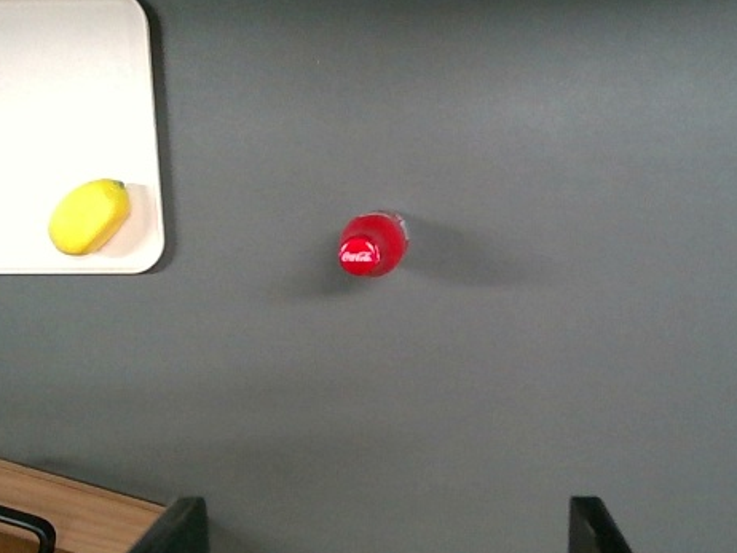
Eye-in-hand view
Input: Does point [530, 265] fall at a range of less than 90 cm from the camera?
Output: Yes
